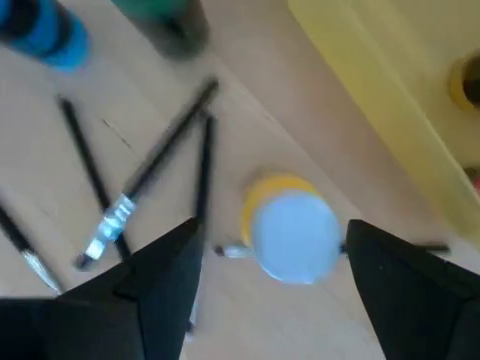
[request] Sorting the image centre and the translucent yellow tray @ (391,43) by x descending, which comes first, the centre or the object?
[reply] The object.
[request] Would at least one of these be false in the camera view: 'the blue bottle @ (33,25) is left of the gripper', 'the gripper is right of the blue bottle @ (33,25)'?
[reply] No.
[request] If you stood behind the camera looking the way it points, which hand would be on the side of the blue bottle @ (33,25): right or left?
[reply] Left.
